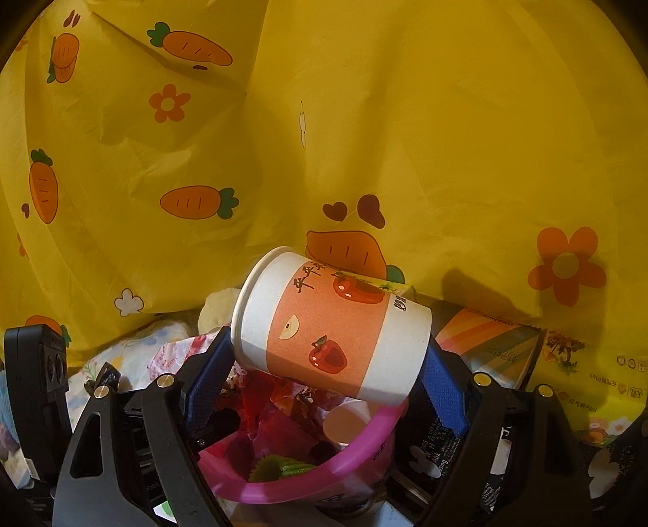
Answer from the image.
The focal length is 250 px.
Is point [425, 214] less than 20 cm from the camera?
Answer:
no
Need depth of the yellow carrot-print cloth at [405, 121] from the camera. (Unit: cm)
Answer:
21.0
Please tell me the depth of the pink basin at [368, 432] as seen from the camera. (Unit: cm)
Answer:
12.1
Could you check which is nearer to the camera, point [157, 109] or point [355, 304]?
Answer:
point [355, 304]
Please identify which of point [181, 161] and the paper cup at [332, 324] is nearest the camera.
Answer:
paper cup at [332, 324]
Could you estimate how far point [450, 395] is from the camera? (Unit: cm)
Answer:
6.9
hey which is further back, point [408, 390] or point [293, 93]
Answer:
point [293, 93]
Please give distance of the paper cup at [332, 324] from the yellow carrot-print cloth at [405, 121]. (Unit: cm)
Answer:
21.6
